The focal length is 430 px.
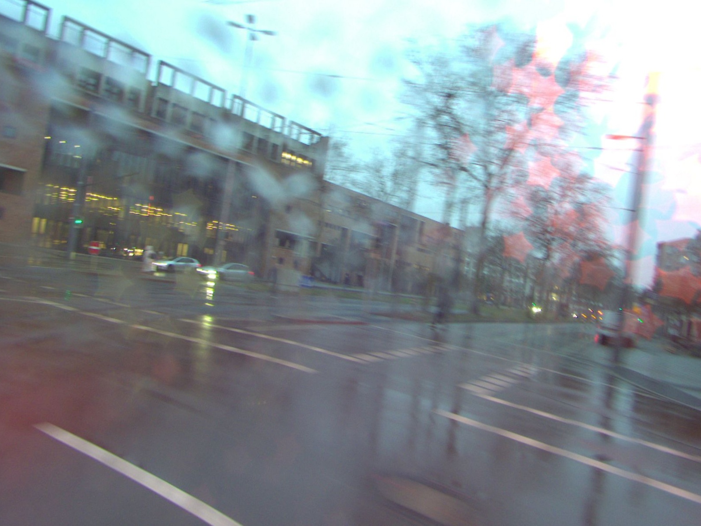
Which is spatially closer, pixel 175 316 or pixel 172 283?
pixel 175 316

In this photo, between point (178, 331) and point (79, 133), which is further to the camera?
point (79, 133)

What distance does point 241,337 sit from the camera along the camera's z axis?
8.93 metres

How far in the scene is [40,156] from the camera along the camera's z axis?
37727 mm

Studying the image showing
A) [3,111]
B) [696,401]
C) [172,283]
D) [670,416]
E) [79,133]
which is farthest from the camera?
[79,133]

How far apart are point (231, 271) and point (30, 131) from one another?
23.0 m

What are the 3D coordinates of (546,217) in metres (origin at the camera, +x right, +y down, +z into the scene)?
(19.65, -4.36, 43.66)

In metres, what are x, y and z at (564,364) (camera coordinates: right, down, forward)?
(6.82, 3.10, 13.73)

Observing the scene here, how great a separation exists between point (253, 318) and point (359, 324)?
3.78 metres

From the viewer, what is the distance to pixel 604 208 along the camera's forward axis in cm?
4377

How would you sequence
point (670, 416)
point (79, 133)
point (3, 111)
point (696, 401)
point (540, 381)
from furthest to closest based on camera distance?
1. point (79, 133)
2. point (3, 111)
3. point (696, 401)
4. point (540, 381)
5. point (670, 416)

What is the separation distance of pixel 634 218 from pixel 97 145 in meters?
41.8

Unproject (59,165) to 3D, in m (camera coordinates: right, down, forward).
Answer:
(-25.99, -8.37, 38.71)

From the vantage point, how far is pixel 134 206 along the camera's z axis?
40998 millimetres

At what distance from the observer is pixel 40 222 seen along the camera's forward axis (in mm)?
38304

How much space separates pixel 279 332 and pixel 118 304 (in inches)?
182

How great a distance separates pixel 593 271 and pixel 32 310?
76705mm

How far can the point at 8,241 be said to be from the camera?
36.6 metres

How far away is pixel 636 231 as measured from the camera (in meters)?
16.8

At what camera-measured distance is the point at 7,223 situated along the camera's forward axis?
36379mm

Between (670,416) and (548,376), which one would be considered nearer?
(670,416)

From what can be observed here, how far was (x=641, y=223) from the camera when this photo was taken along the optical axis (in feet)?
55.2

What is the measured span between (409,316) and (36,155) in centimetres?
3639
